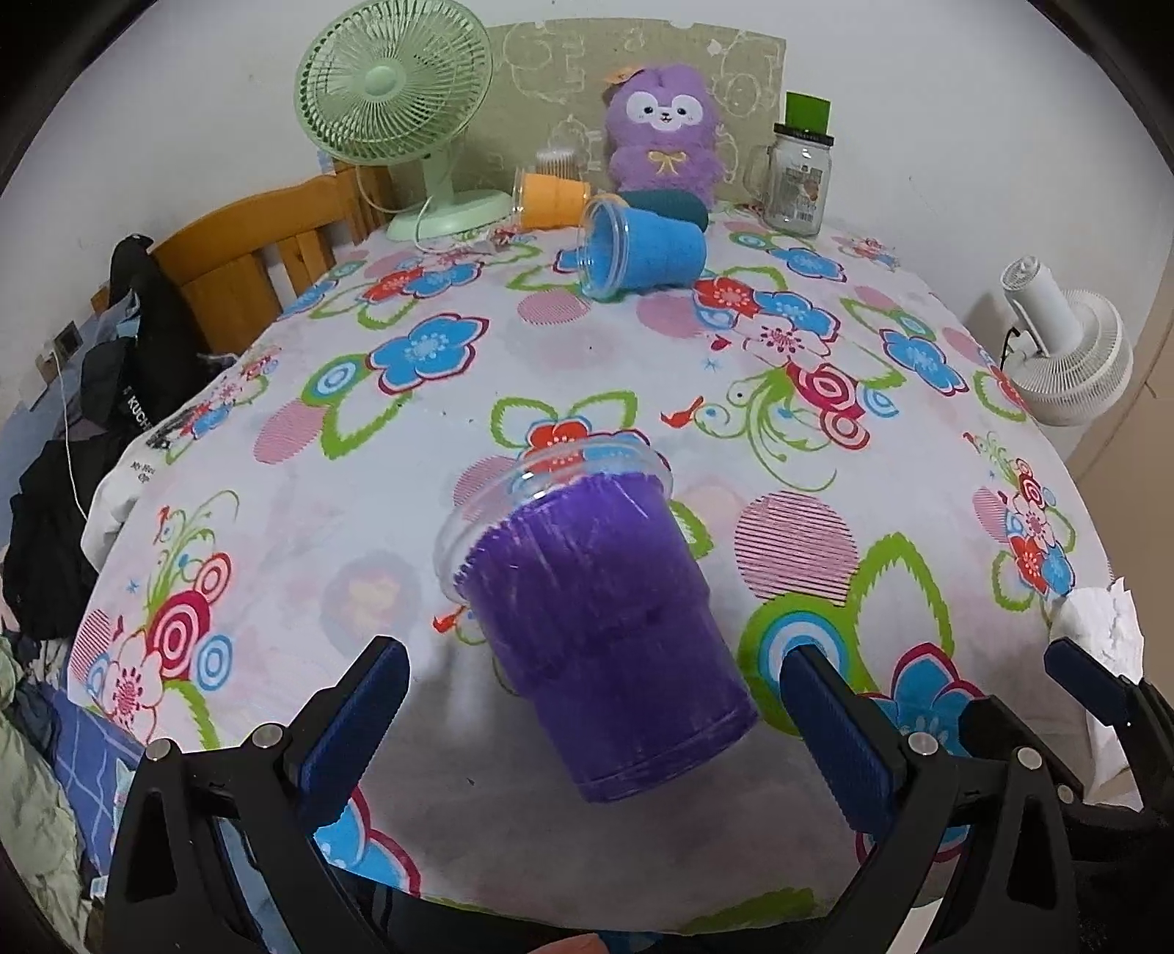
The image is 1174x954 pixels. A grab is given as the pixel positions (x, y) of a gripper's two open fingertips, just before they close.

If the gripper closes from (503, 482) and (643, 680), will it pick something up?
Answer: No

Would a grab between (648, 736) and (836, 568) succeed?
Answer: No

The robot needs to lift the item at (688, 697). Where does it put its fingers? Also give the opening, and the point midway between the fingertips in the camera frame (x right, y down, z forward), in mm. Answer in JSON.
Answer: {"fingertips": [[475, 701], [708, 550]], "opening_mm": 78, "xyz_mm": [3, 30, 118]}

